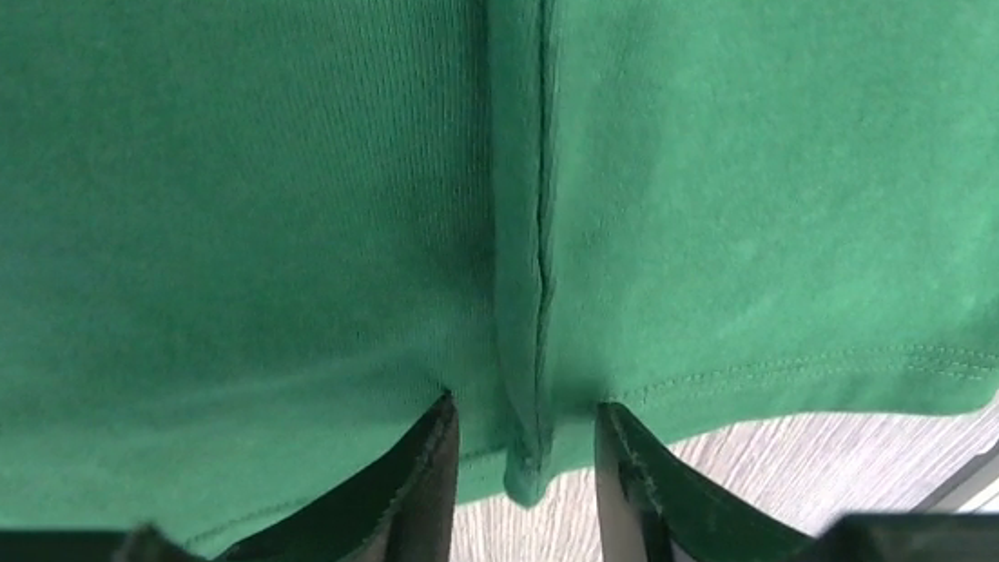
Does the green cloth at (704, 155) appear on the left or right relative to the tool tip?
right
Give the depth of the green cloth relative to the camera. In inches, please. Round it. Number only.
4
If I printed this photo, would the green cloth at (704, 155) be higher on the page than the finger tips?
yes
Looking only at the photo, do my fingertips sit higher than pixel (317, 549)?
yes
